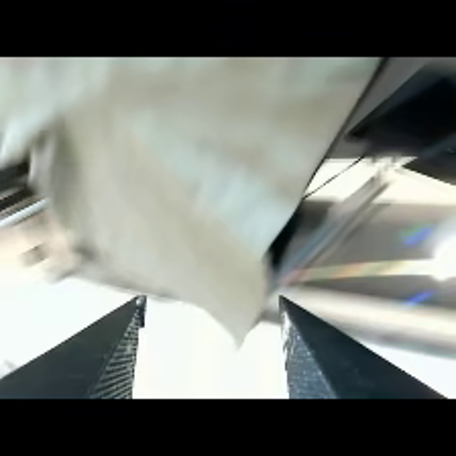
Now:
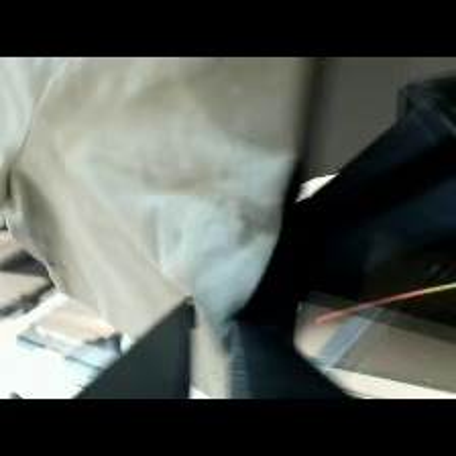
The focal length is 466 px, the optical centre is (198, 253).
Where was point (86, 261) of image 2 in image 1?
[104, 196]
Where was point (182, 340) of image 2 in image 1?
on the gripper
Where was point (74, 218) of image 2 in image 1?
[107, 158]
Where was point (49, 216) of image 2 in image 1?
[78, 153]
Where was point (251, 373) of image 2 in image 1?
on the gripper
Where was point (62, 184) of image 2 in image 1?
[106, 128]
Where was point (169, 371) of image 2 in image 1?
on the gripper
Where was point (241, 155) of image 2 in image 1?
[289, 129]
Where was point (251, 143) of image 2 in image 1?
[299, 122]
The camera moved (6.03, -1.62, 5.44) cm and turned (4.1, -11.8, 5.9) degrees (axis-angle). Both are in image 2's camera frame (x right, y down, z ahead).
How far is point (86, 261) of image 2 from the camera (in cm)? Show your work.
Match in image 1: (104, 196)
Lens distortion: small
With the camera's turn undone = (104, 196) rotated by (-4.1, 11.8, -5.9) degrees = (198, 235)
Disparity in x = 198 - 86 = 112 px
Pixels from centre = 198 - 198 = 0 px
Depth = (focal length * move right - pixels from centre * move ahead) / disparity = (466 * 6.03 - 0 * 5.44) / 112 = (2809.98 - 0) / 112 = 2809.98 / 112 = 25.1 cm
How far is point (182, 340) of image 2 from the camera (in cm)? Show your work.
Match in image 1: it moves with the camera, so can't triangulate
Depth: about 12.7 cm
